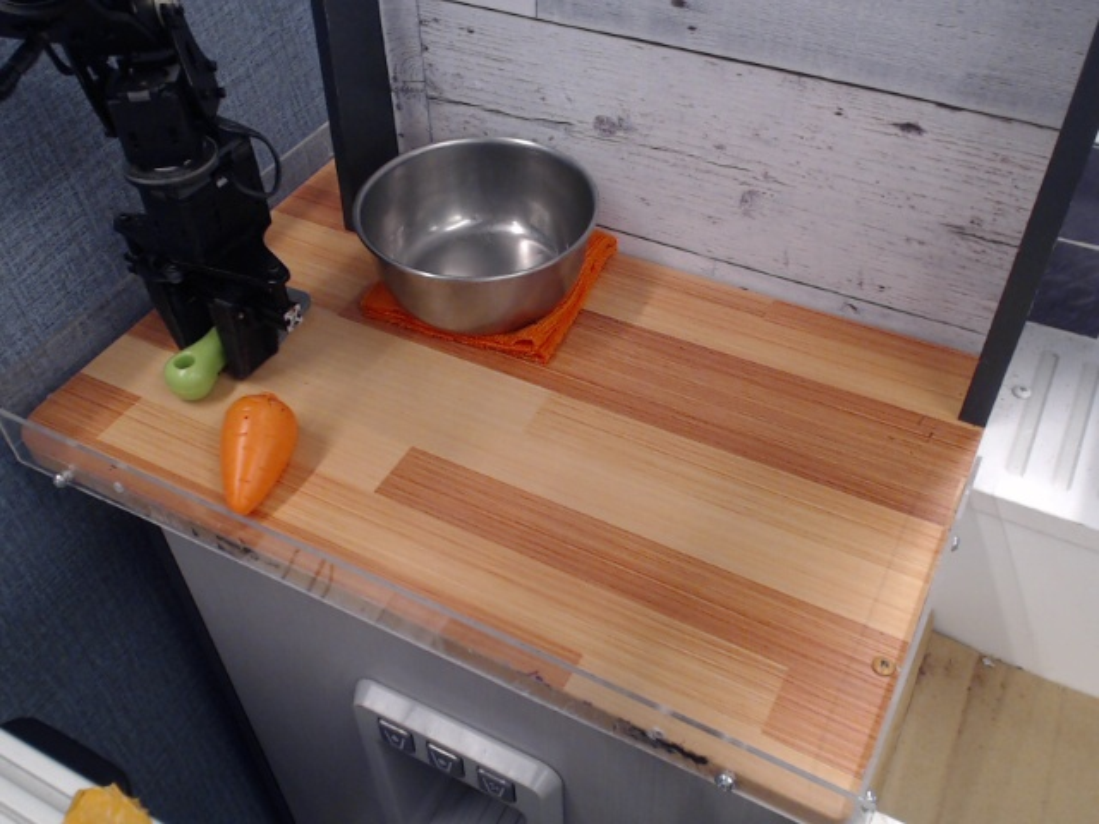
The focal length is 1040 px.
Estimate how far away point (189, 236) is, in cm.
45.0
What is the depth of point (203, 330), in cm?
51.8
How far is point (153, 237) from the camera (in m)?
0.477
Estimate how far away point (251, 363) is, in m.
0.490
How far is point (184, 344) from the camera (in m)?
0.510
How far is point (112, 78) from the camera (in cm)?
42.0
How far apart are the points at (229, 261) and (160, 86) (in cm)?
8.0
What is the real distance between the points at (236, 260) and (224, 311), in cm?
2.4
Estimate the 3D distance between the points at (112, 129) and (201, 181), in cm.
4.0
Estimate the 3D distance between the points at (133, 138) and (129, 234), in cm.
7.1
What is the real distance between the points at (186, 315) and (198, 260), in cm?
5.4
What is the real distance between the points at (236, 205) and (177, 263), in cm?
3.7
